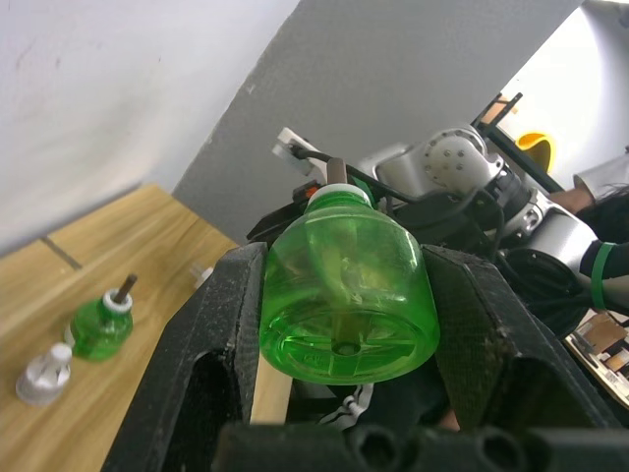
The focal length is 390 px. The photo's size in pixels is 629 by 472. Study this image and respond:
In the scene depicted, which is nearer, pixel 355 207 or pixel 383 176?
pixel 355 207

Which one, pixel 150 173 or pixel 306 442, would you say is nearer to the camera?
pixel 306 442

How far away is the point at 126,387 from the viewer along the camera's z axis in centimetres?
28.7

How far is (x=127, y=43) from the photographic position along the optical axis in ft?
0.95

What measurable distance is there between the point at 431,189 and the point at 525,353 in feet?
0.84

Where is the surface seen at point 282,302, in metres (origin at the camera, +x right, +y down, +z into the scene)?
(-0.007, 0.016, 0.087)

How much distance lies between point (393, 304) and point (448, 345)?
0.02 m

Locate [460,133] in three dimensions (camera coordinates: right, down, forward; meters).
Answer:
(0.112, -0.076, 0.294)

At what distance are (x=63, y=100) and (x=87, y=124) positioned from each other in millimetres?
53

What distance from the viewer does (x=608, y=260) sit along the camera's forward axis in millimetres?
273

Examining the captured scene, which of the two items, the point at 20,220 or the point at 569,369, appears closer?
the point at 569,369

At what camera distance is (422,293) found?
0.09 meters

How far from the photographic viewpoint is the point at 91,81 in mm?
284

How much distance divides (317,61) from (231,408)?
0.66 metres

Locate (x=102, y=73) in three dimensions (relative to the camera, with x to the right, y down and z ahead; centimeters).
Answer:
(-15.9, -12.0, 28.8)

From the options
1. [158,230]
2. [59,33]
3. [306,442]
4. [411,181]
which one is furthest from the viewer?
[158,230]

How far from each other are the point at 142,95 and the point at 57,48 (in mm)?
146

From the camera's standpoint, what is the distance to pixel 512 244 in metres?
0.31

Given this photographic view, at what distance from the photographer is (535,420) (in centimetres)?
6.4

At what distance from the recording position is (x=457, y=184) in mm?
294

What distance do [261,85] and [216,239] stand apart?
0.30 metres

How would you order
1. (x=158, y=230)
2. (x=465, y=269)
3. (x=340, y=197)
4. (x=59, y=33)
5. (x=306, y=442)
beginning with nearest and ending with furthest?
(x=306, y=442) → (x=465, y=269) → (x=340, y=197) → (x=59, y=33) → (x=158, y=230)

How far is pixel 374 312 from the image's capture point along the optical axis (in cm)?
8.2
